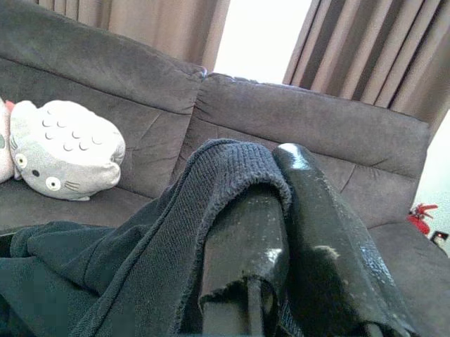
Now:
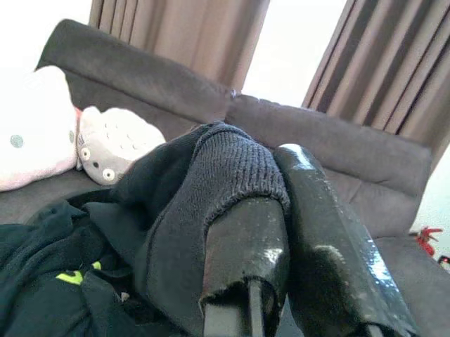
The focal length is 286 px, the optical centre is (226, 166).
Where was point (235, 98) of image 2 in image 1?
[206, 78]
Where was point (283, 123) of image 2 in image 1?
[262, 105]
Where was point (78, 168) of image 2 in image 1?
[16, 177]
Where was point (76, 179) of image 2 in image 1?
[14, 191]
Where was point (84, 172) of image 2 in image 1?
[24, 182]
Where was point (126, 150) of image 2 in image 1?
[73, 152]
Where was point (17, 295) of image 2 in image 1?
out of view
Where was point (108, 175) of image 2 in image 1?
[53, 184]
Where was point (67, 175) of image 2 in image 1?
[2, 187]
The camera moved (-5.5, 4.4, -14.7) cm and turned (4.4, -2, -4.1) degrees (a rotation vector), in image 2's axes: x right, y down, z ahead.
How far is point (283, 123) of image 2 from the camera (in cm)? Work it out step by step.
Same point in image 1: (262, 105)
Lens distortion: small
Corrected for the turn = (262, 105) rotated by (-4.4, 2, 4.1) degrees = (275, 130)
Disparity in x = 275 - 283 = -8 px, too small to triangulate
Estimated depth: about 111.8 cm
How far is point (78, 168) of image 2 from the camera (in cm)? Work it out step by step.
Same point in image 1: (16, 177)
Lens distortion: small
Corrected for the turn = (16, 177) rotated by (-4.4, 2, 4.1) degrees = (29, 184)
Disparity in x = 29 - 78 = -49 px
Pixels from centre = 29 - 226 = -197 px
Depth = (focal length * move right - pixels from centre * move ahead) / disparity = (286 * (-5.5) - (-197) * (-14.7)) / (-49) = (-1573 - 2895.9) / (-49) = -4468.9 / (-49) = 91.2 cm
